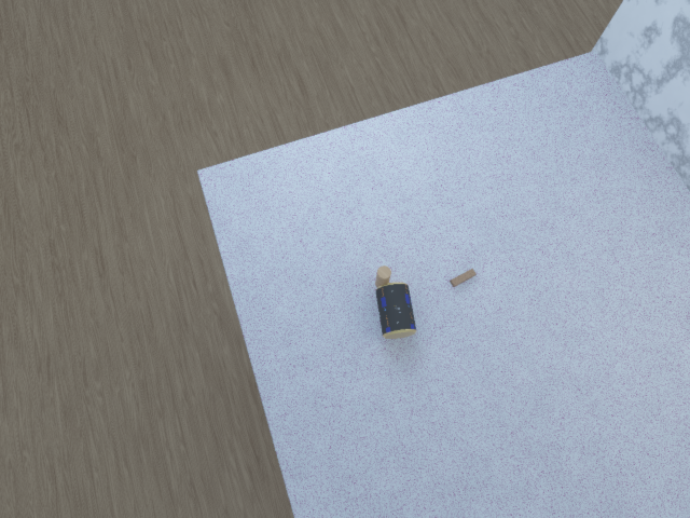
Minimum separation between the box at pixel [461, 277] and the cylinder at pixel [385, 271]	141 mm
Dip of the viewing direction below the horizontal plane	70 deg
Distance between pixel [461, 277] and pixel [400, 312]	188 mm
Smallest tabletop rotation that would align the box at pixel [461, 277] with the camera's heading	63 deg
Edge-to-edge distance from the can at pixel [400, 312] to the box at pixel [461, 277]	105 mm
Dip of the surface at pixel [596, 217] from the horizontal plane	0 deg
